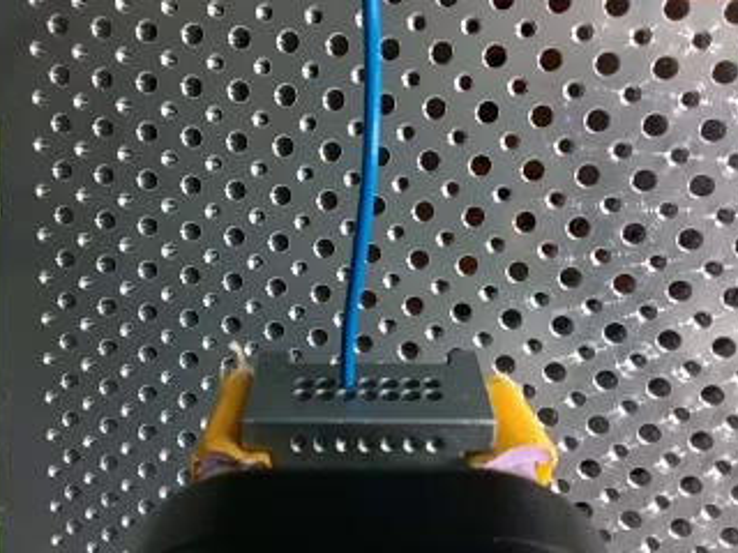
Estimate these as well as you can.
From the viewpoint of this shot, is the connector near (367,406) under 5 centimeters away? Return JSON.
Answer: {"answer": false}
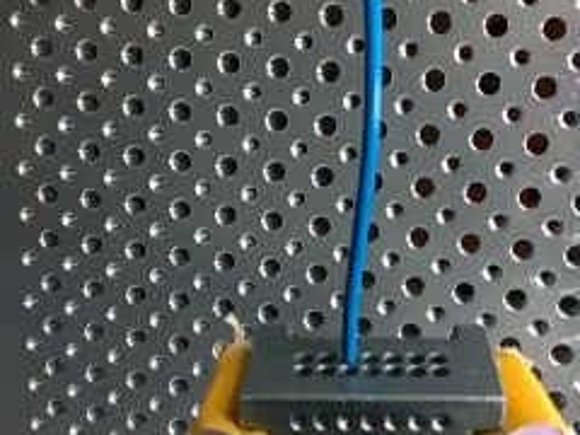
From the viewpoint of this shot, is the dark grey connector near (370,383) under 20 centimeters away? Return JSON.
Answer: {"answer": true}
